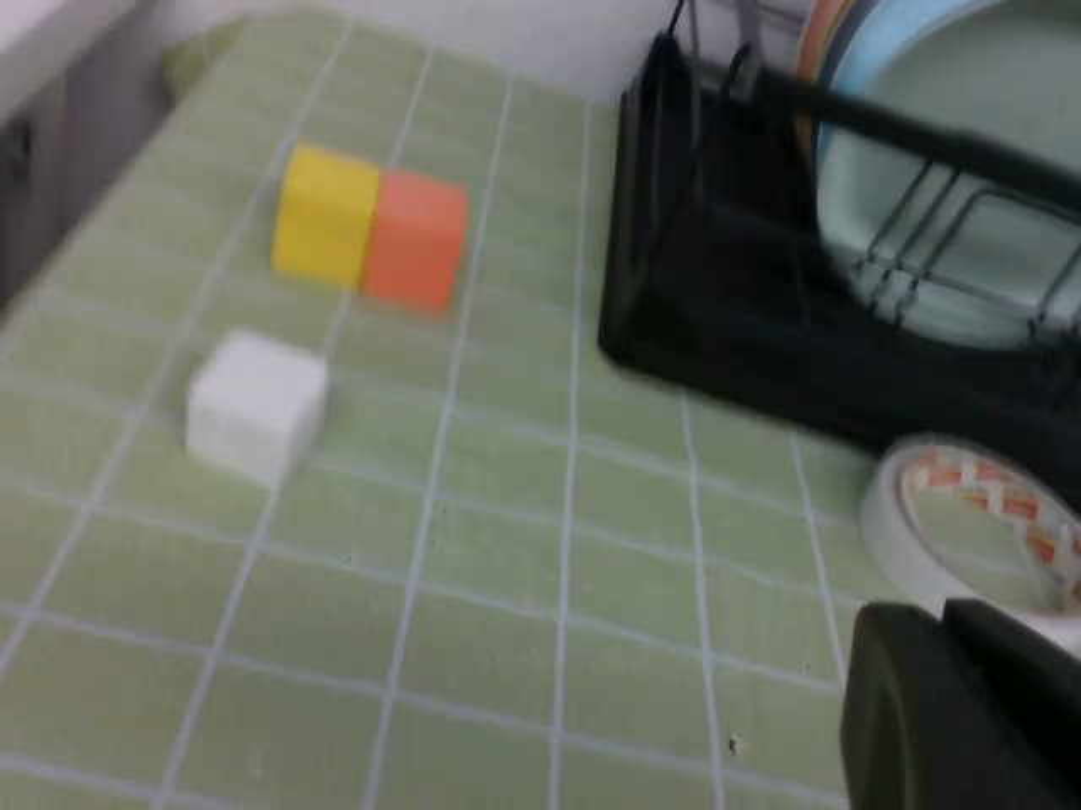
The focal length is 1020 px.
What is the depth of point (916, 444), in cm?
44.0
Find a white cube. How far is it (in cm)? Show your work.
Location: (255, 407)
Endpoints: (226, 471), (281, 341)
Apparent size = √((281 - 226)² + (471 - 341)²) = 141 px
True size ≈ 4.8 cm
Distance from the camera = focal length · true size / apparent size = 1020 · 4.8 / 141 = 34.7 cm
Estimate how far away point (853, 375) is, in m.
0.443
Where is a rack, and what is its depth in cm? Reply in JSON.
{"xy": [710, 323], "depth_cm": 43.5}
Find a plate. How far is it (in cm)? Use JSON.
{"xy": [960, 93], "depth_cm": 47.9}
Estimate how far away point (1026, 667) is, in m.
0.094
